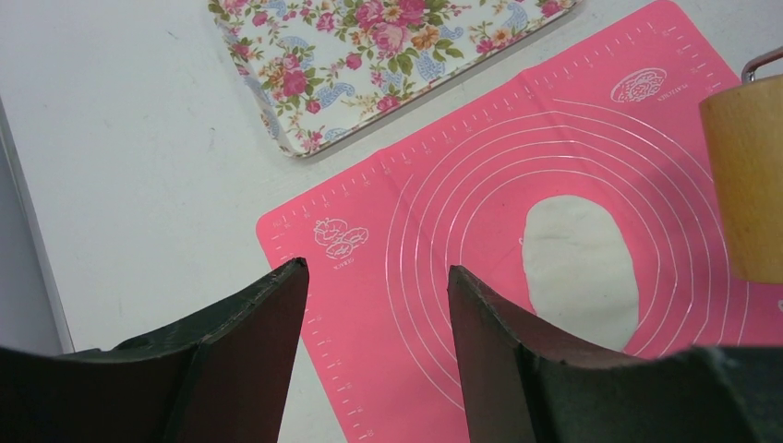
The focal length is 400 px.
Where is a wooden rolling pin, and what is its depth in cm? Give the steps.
Location: (740, 111)
Opposite edges: (741, 86), (741, 278)
Span in the image = 278 − 86 = 192 px
Real span ≈ 9.2 cm
Depth = focal length × real span ÷ span in the image = 400 × 9.2 ÷ 192 = 19.2 cm
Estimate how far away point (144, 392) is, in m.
0.054
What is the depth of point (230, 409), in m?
0.082
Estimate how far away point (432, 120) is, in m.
0.341
